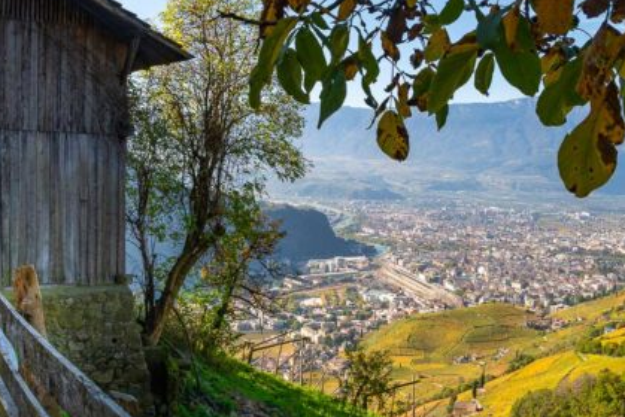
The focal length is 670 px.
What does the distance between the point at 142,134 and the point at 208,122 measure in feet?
4.79

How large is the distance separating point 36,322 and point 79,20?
21.5 ft

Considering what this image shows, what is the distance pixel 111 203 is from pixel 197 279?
24.6 ft

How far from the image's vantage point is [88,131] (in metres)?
11.4

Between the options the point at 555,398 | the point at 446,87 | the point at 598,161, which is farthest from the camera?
the point at 555,398

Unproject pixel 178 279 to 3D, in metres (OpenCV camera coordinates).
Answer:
(-3.02, 1.59, 14.79)

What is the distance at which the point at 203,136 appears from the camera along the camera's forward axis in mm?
14571

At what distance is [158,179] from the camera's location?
48.0ft

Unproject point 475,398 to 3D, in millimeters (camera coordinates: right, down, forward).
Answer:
(17477, 20664, 74642)

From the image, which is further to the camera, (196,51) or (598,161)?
(196,51)

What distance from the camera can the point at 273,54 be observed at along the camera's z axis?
1.42m

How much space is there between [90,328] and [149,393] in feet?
5.75

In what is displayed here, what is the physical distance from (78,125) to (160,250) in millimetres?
5974

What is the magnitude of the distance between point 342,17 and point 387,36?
207mm

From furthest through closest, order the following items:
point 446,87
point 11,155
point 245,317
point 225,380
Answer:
point 245,317
point 225,380
point 11,155
point 446,87

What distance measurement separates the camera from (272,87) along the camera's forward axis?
1519 cm

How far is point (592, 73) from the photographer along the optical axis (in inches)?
40.2

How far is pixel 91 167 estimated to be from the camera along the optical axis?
11.4m

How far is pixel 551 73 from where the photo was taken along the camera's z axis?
181cm

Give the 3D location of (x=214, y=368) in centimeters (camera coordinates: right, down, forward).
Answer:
(-269, 437, 1805)

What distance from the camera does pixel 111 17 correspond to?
437 inches

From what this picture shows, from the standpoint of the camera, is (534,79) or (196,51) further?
(196,51)

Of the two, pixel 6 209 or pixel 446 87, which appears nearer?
pixel 446 87
